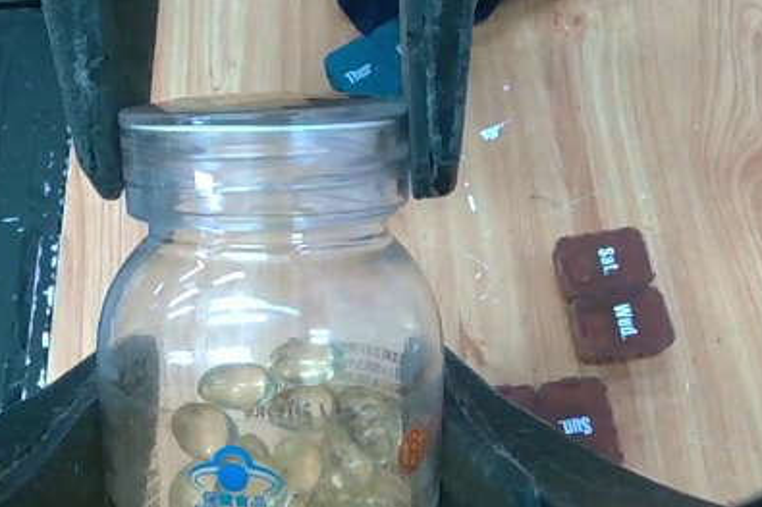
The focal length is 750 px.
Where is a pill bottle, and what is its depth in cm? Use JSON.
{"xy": [274, 328], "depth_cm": 8.8}
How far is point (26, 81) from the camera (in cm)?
42.6
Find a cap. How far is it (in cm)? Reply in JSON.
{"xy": [263, 132], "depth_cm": 8.5}
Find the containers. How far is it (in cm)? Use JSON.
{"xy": [622, 324], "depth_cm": 32.2}
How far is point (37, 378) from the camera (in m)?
0.362
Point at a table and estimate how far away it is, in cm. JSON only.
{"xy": [705, 51], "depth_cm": 39.3}
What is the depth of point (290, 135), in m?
0.086
